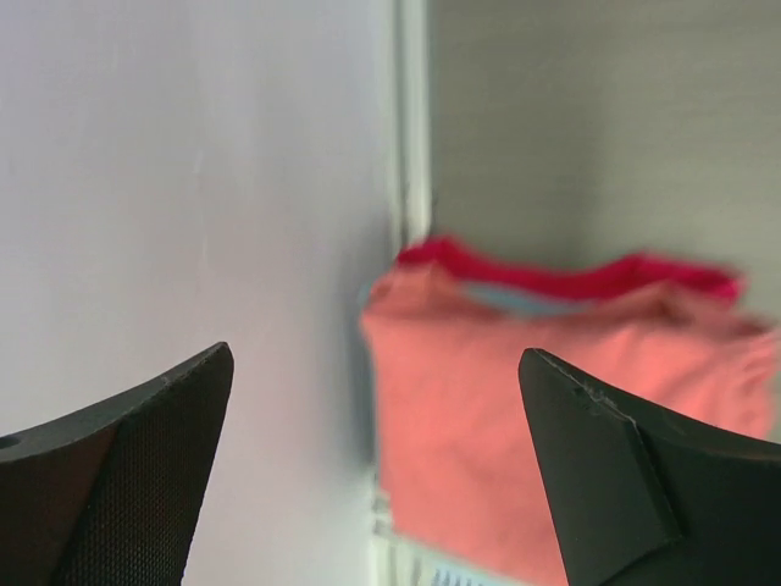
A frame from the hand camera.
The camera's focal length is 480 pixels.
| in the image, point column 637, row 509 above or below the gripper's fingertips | Below |
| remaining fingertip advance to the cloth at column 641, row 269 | 13.2 cm |
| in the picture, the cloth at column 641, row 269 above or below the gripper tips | Above |
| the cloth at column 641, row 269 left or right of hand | Right |
